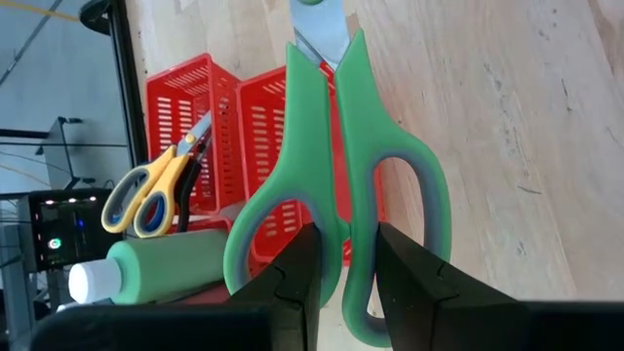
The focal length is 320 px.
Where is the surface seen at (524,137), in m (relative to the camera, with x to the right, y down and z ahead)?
(0.138, -0.027, 0.207)

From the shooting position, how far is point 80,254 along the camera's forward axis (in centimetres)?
204.0

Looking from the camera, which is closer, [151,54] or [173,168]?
[173,168]

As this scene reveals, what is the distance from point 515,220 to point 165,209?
11.47 inches

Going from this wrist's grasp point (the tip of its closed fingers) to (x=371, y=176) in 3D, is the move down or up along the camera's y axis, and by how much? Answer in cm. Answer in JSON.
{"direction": "up", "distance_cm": 2.0}

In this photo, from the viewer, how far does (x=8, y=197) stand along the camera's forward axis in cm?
215.3

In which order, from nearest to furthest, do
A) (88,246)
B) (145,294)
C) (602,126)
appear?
(602,126) → (145,294) → (88,246)

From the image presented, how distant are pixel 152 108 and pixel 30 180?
3397mm

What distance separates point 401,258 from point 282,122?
0.24m

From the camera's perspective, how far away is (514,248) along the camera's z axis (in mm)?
212

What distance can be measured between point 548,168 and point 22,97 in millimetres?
4338

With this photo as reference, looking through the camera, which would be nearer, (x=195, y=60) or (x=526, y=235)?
(x=526, y=235)

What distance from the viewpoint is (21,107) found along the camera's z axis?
3.15 metres

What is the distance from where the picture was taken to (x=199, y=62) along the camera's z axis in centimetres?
30.3

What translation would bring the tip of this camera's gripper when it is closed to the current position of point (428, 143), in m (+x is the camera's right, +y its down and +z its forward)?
(0.077, -0.046, 0.131)

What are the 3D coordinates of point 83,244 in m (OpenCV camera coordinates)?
(-1.525, 0.433, 2.060)

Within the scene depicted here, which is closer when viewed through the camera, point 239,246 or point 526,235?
point 239,246

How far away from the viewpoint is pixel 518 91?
208 millimetres

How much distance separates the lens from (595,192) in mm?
188

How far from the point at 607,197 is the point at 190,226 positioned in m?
0.32

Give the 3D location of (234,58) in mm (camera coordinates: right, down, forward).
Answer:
(-90, -134, 353)

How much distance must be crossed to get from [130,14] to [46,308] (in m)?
2.57

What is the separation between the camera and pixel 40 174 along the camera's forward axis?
265.3cm

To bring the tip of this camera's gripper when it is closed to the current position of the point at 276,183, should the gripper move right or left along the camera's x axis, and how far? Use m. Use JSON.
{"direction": "left", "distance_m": 0.022}

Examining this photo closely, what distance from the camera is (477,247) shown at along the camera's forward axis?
224 millimetres

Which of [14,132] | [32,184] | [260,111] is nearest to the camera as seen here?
[260,111]

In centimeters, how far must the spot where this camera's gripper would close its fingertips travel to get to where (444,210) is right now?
3.4
